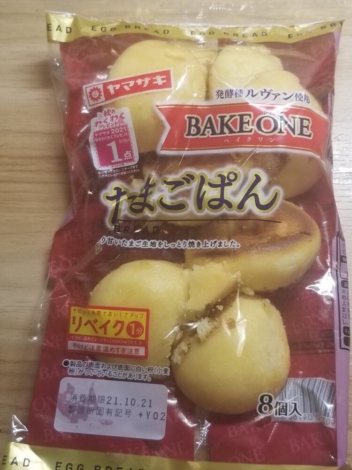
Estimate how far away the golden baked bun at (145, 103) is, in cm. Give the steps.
Edge pixels: (205, 65), (135, 137)
True span ≈ 6.2 cm
Span in the image = √((205 − 135)² + (137 − 65)²) = 100 px
Focal length ≈ 350 px
Depth = focal length × true span ÷ span in the image = 350 × 6.2 ÷ 100 = 21.7 cm
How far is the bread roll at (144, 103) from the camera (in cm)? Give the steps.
Edge pixels: (152, 39), (152, 151)
True span ≈ 6.8 cm
Span in the image = 151 − 39 = 112 px
Depth = focal length × true span ÷ span in the image = 350 × 6.8 ÷ 112 = 21.2 cm
